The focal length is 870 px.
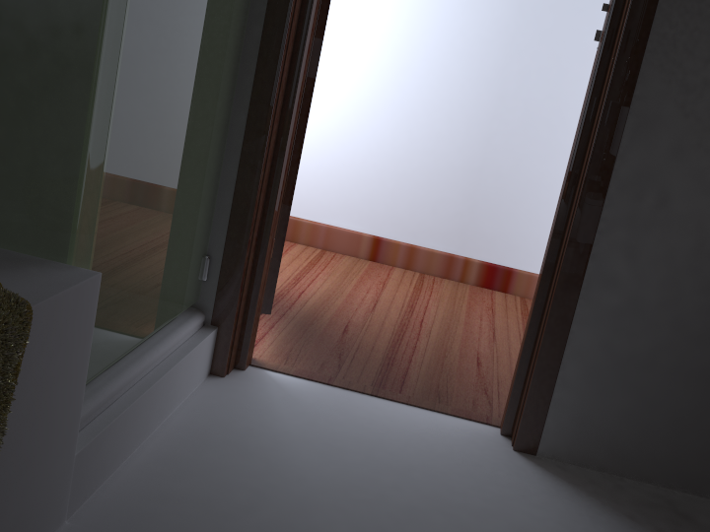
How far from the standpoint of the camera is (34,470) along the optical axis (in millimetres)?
1344

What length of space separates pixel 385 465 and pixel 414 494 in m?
0.12

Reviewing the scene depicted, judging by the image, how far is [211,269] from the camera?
7.20 ft

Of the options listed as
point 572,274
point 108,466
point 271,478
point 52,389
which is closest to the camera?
point 52,389

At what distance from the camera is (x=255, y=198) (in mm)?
2134

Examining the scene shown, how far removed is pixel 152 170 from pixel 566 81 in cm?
224

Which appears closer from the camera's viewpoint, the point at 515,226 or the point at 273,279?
the point at 273,279

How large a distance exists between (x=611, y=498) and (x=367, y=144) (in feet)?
6.62

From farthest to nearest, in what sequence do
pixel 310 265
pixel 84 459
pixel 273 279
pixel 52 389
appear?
1. pixel 310 265
2. pixel 273 279
3. pixel 84 459
4. pixel 52 389

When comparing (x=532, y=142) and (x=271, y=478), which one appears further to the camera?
(x=532, y=142)

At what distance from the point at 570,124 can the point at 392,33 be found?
0.81 m

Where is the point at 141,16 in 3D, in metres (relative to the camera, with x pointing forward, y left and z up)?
(1.47, 0.36, 0.42)

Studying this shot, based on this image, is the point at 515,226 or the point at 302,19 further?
the point at 515,226

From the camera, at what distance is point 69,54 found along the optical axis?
4.46 ft

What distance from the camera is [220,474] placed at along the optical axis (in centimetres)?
178

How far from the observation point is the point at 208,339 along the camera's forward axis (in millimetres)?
2160

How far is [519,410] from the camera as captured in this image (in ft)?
7.23

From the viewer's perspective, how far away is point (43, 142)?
140cm

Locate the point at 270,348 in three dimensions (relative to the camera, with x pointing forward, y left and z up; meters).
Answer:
(2.50, 0.24, -0.23)

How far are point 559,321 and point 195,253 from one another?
0.88 m

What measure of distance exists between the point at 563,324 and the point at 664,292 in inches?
9.7

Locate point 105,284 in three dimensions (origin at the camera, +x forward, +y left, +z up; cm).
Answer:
(159, 45, -3)

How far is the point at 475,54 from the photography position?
3505 millimetres
